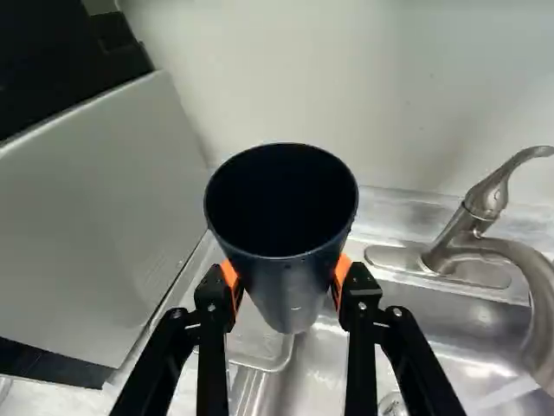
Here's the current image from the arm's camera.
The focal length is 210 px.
Q: I'd like the distance from the camera to the faucet at (460, 238).
A: Approx. 31.3 centimeters.
Q: the depth at the tray at (275, 359)?
A: Approx. 30.8 centimeters.
Q: What is the depth value of pixel (389, 302)?
A: Approx. 44.5 centimeters.
Q: In this photo, does pixel (94, 250) lie less than 35 centimeters from the point the shot was taken from? Return a boolean.
A: True
Q: What's the depth to pixel (418, 247)?
A: Approx. 43.9 centimeters.
Q: Give me the range from the camera to pixel (164, 308).
A: Approx. 36.2 centimeters.
Q: Determine whether pixel (118, 33) is positioned at a distance of less than 20 centimeters from the camera. Return a boolean.
A: False
